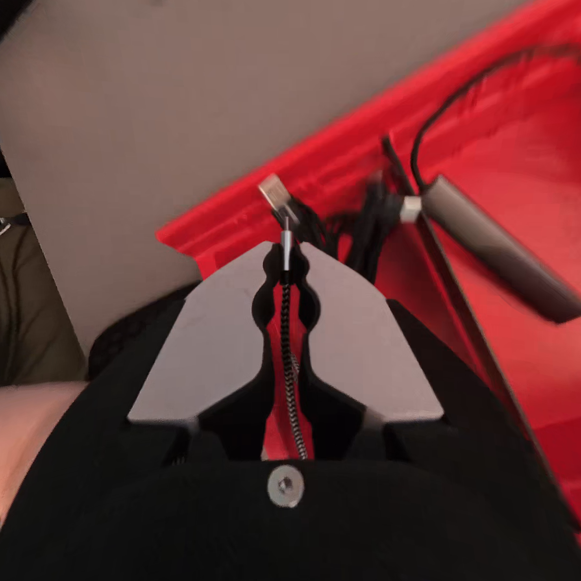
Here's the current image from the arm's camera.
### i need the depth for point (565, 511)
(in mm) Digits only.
148

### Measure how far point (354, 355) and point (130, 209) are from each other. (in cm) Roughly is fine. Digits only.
31

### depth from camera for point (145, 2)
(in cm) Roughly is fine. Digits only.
29

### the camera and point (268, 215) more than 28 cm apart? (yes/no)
No.

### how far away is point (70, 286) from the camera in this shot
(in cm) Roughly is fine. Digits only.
35

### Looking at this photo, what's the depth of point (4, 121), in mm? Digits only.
368

